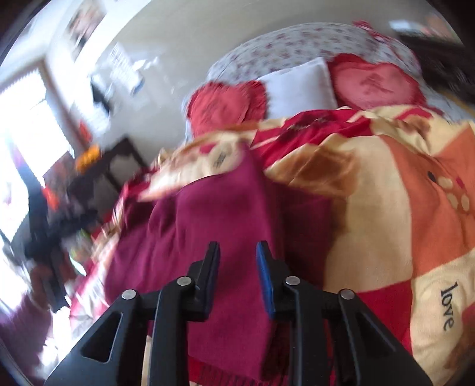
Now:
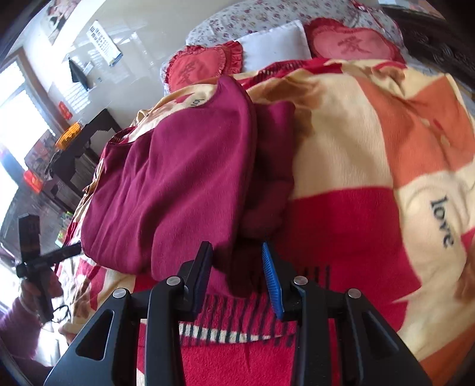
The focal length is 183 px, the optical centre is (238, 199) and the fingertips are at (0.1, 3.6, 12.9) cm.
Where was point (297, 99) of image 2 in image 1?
[333, 179]
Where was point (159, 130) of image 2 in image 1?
[185, 198]
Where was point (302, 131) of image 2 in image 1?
[337, 227]
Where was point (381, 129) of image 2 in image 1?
[410, 215]
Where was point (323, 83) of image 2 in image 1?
[357, 156]
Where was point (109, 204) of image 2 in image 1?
[133, 260]
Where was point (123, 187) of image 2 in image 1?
[148, 247]
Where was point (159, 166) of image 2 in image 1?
[188, 241]
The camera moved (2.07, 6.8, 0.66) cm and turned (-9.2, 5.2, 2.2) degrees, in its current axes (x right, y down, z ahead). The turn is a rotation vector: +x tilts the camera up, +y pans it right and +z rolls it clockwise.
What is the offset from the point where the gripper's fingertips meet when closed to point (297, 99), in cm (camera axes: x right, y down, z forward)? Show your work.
Match in image 1: (333, 179)
Lens distortion: too large to triangulate
Depth by eye ≈ 20.2 cm
Right of the camera ≈ 7.7 cm
Down from the camera ≈ -13.0 cm
Offset = (right, down, depth) − fingertips = (7.7, -13.0, 20.2) − (0.1, 3.6, 12.9) = (7.6, -16.6, 7.3) cm
Between the fingers? no
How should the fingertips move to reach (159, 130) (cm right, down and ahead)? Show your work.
Match in image 1: (185, 198)
Lens distortion: too large to triangulate
Depth by eye ≈ 23.9 cm
Right of the camera ≈ -11.6 cm
Down from the camera ≈ -10.2 cm
Offset = (right, down, depth) − fingertips = (-11.6, -10.2, 23.9) − (0.1, 3.6, 12.9) = (-11.7, -13.8, 11.0) cm
Between the fingers? no
